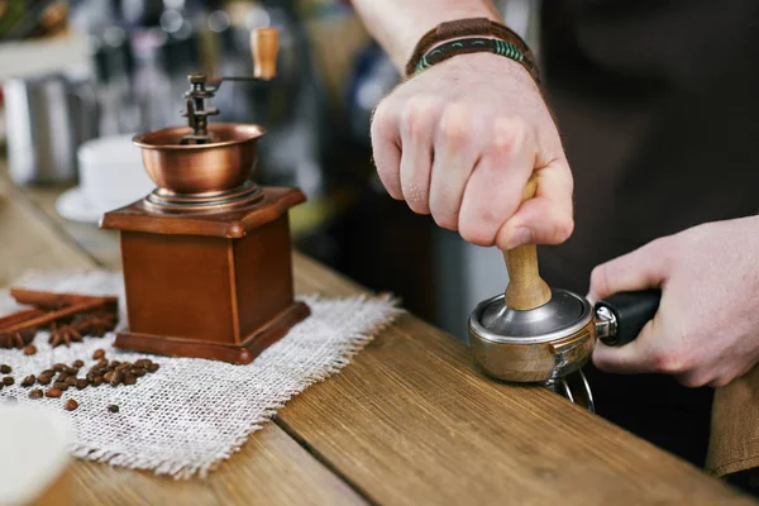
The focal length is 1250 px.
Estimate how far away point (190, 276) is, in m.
0.706
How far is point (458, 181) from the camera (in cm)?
63.2
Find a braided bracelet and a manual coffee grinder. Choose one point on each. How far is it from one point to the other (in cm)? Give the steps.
Braided bracelet: at (468, 47), depth: about 70.9 cm
Manual coffee grinder: at (208, 235), depth: about 69.1 cm
Offset across the image: about 18.0 cm
Depth offset = 70.9 - 69.1 = 1.8 cm
Total distance = sqrt(offset across the image^2 + depth offset^2) = sqrt(18.0^2 + 1.8^2) = 18.1 cm
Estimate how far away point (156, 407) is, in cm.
66.1
